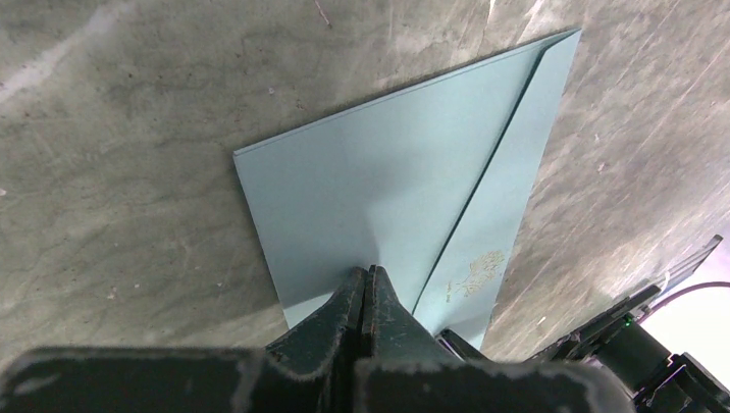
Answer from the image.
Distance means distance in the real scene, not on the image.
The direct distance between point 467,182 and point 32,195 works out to 12 centimetres.
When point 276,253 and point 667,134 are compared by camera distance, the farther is point 667,134.
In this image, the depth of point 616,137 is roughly 20 centimetres.
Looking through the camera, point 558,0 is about 12 centimetres away.
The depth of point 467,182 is 15 centimetres.
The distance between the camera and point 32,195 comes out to 8 centimetres.
